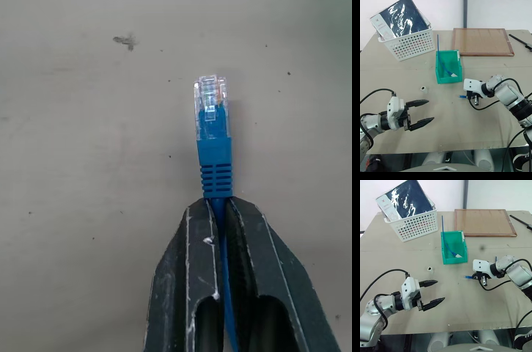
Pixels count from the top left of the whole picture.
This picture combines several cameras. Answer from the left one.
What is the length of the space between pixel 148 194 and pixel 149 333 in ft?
0.179

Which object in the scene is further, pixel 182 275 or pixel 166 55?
pixel 166 55

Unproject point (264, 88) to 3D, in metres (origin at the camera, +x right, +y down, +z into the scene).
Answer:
(0.036, -0.035, 0.113)

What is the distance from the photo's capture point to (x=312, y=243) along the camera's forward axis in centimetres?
9.9

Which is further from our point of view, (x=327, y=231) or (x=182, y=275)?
(x=327, y=231)

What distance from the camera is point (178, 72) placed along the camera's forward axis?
4.49 inches

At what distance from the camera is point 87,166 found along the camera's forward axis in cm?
10.7

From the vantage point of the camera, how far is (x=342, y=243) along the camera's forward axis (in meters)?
0.099

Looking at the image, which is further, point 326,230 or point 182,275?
point 326,230

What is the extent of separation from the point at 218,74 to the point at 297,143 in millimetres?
41

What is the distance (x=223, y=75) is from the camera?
115 mm

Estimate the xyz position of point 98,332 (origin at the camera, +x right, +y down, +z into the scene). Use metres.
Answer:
(-0.025, 0.051, 0.094)

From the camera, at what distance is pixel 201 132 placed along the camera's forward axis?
0.096 meters

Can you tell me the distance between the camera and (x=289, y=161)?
0.107 meters

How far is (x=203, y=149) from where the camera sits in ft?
0.307

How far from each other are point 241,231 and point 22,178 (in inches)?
3.14
